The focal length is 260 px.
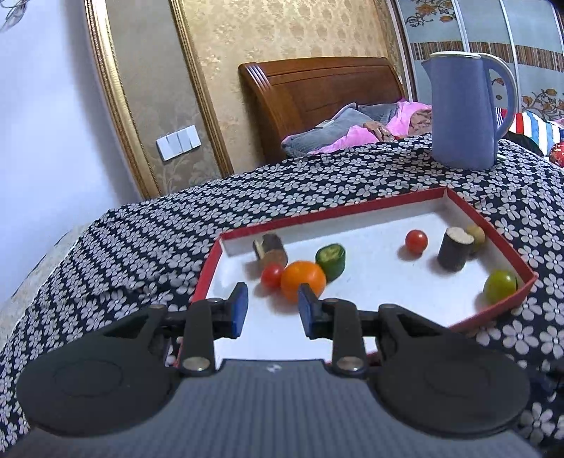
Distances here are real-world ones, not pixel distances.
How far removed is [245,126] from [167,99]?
1.371 feet

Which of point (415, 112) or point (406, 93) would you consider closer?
point (415, 112)

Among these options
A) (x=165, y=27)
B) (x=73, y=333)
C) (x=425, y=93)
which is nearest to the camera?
(x=73, y=333)

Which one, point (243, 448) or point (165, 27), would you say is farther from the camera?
point (165, 27)

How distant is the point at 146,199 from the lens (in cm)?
89.9

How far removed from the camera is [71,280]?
1.318ft

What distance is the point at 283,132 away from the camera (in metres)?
1.177

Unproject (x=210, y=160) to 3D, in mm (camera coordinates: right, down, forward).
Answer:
(-264, -272, 1069)

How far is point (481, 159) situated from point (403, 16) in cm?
341.2

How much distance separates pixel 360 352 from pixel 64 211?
105.1 cm

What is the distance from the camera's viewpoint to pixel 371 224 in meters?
0.322

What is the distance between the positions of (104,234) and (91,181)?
0.426 meters

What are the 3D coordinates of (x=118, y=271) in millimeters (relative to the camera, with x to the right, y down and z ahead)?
(-269, 81, 396)

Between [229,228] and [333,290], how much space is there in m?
0.224

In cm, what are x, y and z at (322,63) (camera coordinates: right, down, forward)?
(30.7, -100.2, 140.0)

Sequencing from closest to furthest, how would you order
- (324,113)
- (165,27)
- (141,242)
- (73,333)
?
1. (73,333)
2. (141,242)
3. (165,27)
4. (324,113)

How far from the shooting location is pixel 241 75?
111.4 centimetres

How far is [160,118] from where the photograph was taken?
879mm

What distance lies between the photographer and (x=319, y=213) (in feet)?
1.054

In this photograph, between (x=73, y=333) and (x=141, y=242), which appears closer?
(x=73, y=333)

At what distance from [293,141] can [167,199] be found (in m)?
0.688

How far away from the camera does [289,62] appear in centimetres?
124.1

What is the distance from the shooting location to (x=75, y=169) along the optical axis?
0.755 meters
